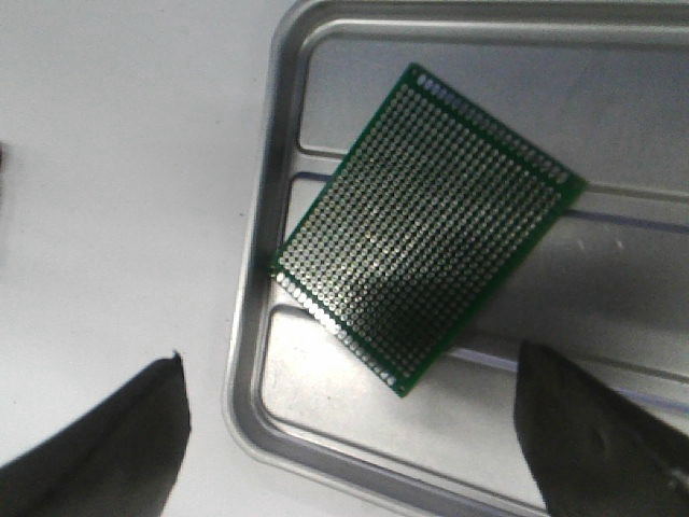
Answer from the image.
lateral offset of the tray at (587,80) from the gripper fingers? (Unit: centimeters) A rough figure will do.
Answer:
6 to the right
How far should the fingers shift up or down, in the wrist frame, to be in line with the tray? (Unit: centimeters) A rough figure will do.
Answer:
6 up
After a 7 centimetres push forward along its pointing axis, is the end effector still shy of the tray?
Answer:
nope
